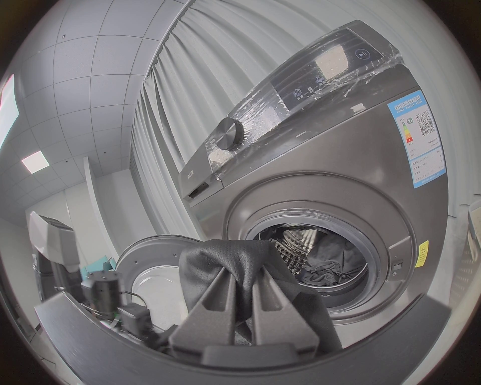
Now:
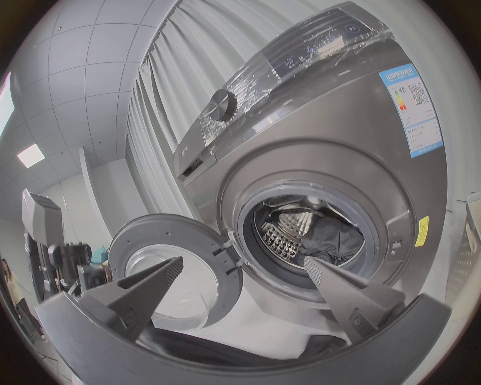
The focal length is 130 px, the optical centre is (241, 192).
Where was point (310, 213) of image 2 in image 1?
[315, 230]
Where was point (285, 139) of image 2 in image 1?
[291, 172]
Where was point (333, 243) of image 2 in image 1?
[338, 261]
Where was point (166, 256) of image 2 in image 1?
[173, 277]
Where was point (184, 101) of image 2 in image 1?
[188, 117]
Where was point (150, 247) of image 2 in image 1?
[157, 267]
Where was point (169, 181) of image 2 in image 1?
[174, 197]
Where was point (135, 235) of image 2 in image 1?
[142, 255]
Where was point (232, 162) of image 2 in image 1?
[238, 189]
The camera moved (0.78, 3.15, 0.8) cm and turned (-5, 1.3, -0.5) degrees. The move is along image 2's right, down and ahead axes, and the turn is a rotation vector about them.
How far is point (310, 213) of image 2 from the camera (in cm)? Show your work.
Match in image 1: (315, 230)
Lens distortion: too large to triangulate
Depth by eye ~ 50.0 cm
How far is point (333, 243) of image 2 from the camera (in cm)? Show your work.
Match in image 1: (338, 261)
Lens distortion: too large to triangulate
Depth by eye ~ 31.5 cm
